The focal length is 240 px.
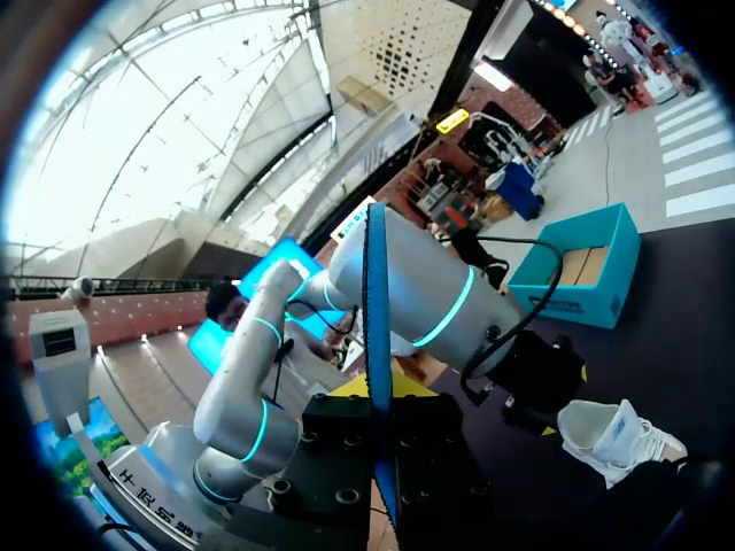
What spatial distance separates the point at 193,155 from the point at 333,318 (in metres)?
4.256

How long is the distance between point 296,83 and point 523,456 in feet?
19.298

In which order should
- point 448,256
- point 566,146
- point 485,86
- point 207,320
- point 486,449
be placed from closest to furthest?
point 448,256 < point 486,449 < point 207,320 < point 566,146 < point 485,86

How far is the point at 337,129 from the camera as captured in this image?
548.9 centimetres

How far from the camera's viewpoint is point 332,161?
19.903ft

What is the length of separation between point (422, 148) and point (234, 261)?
6254mm

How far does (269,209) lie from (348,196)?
2.470 meters

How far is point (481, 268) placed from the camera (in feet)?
6.783

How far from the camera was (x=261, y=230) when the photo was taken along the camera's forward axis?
5908 mm

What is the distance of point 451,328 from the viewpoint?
7.97 inches

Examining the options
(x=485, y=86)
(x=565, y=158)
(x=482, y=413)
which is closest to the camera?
(x=482, y=413)

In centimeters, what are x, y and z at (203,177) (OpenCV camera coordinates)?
(-357.7, -209.5, 349.3)

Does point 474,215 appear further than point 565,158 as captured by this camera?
Yes

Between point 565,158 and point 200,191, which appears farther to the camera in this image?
point 200,191

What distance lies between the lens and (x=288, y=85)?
3.411m

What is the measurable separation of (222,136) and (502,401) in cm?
523.3

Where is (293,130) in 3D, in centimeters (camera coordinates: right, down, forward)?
(-215.1, -363.7, 466.0)

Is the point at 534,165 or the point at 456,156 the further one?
the point at 456,156

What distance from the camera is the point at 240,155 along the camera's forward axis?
396.3cm

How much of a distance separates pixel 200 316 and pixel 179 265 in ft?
6.971

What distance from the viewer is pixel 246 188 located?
4.673 meters

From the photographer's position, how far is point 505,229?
3938 mm

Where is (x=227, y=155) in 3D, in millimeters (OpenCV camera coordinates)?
(-3138, -2563, 3641)
